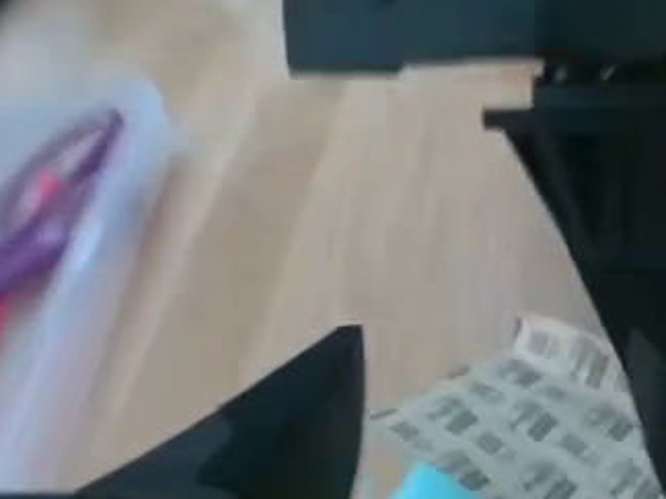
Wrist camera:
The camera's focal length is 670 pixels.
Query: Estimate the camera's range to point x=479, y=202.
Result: 24.5 cm.
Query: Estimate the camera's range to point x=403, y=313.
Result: 22.6 cm.
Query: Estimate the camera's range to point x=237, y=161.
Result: 31.9 cm.
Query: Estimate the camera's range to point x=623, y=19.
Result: 7.9 cm.
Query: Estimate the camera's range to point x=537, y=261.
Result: 21.7 cm.
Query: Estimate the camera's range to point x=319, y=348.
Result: 9.9 cm.
